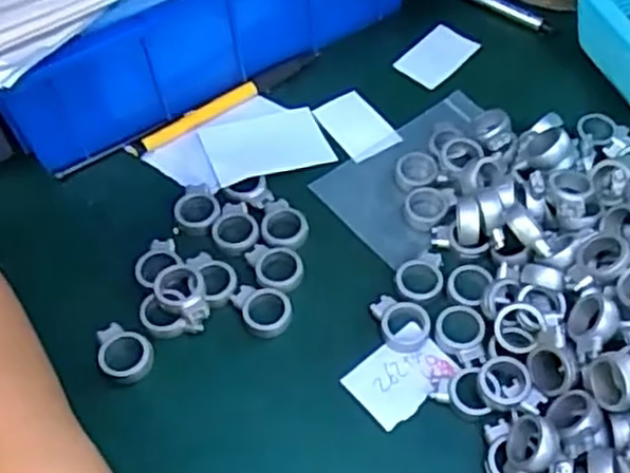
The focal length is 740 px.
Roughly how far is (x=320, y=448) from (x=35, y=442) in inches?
5.44

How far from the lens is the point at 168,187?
0.464 metres

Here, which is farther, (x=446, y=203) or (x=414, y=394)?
(x=446, y=203)

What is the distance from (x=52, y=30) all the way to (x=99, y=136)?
106 millimetres

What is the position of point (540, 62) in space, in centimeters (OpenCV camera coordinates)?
(16.0, -12.2, 51.6)

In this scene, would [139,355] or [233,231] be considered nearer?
[139,355]

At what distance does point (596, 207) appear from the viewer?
39.3 cm

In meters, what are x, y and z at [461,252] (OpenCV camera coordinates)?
(0.083, 0.010, 0.411)

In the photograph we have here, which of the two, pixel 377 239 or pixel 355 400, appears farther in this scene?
pixel 377 239

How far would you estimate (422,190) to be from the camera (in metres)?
0.441

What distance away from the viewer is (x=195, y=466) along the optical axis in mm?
360

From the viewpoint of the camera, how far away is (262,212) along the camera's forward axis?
1.429 ft

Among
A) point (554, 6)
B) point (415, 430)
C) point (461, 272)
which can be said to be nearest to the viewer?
point (415, 430)

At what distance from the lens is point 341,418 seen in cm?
36.6

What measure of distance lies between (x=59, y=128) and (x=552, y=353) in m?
0.317

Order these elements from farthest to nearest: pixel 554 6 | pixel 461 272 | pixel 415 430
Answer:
pixel 554 6
pixel 461 272
pixel 415 430

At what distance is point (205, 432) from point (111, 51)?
219mm

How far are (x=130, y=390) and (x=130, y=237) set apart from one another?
0.343 ft

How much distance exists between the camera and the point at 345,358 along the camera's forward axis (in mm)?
383

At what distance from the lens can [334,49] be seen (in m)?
0.524

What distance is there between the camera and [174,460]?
0.363 metres

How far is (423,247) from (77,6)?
22.0 cm

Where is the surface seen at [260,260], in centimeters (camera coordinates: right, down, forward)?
(-2.9, 1.4, 41.7)
